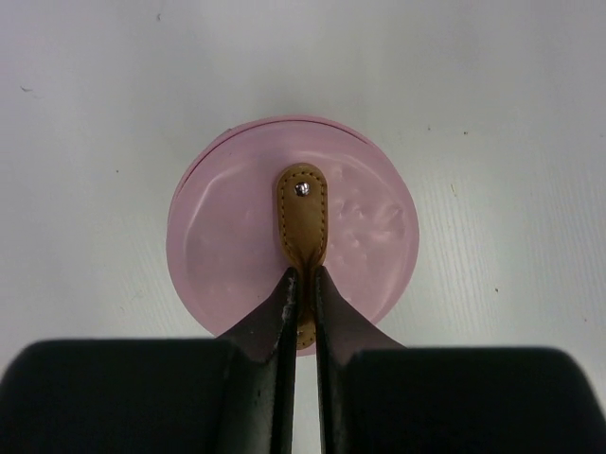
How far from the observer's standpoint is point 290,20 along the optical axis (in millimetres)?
287

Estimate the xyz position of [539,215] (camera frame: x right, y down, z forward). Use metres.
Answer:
(0.191, -0.011, 0.305)

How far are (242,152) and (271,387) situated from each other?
0.096 meters

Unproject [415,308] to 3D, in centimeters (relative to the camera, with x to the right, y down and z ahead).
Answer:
(9.4, 7.1, 32.7)

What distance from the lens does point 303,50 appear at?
0.290 metres

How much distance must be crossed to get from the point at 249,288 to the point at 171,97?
217mm

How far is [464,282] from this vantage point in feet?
1.049

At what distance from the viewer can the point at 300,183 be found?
0.140m

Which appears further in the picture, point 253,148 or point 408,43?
point 408,43

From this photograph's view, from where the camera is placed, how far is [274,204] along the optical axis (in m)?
0.144

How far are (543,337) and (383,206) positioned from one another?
271 millimetres

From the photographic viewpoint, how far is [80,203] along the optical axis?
0.326 metres

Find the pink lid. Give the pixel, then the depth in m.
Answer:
(365, 246), 0.154 m

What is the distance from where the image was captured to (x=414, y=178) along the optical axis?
1.000ft

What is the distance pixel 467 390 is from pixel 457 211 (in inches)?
11.77

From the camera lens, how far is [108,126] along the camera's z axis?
0.311 m

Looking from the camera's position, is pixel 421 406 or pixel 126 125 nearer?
pixel 421 406

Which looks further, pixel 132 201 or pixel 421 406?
pixel 132 201
